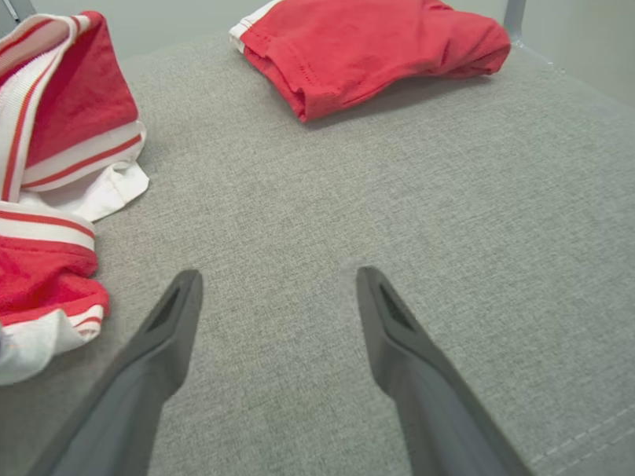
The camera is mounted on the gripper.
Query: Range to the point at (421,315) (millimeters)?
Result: Estimated at 164 mm.
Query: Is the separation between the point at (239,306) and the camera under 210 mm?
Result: Yes
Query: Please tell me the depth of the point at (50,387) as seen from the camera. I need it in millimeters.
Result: Depth: 143 mm.
